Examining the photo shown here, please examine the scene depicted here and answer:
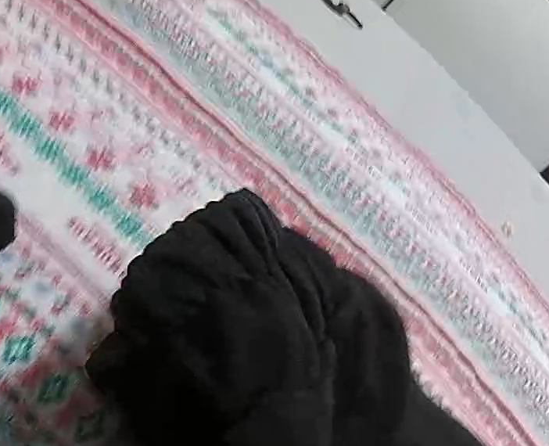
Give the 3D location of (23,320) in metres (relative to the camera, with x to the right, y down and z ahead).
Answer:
(-0.091, 0.034, 0.197)

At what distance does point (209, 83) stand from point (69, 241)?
0.22 metres

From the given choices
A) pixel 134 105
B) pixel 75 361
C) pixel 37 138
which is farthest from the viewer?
pixel 134 105

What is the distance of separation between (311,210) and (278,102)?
0.433 feet

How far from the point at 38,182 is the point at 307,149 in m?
0.25

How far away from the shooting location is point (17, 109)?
0.27 metres

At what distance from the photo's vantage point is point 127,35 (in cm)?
39.6

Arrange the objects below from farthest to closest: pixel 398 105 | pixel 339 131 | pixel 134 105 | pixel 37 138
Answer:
1. pixel 398 105
2. pixel 339 131
3. pixel 134 105
4. pixel 37 138

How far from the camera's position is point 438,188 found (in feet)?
2.04

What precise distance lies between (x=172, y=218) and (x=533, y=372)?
0.37m

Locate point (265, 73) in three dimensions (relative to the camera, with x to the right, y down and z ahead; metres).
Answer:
(-0.007, -0.134, 0.513)

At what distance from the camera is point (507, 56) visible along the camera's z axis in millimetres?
1877

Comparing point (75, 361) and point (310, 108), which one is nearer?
point (75, 361)

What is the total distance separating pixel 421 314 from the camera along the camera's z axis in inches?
15.79

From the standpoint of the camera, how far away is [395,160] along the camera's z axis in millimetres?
582

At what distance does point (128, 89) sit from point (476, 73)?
6.000 feet

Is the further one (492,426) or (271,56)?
(271,56)

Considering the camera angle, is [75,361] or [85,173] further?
[85,173]

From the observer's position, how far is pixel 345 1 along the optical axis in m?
1.05

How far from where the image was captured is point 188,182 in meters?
0.32

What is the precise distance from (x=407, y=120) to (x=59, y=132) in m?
0.53

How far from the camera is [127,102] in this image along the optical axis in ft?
1.11

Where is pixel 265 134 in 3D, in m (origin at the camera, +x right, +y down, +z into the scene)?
(-0.006, -0.064, 0.423)
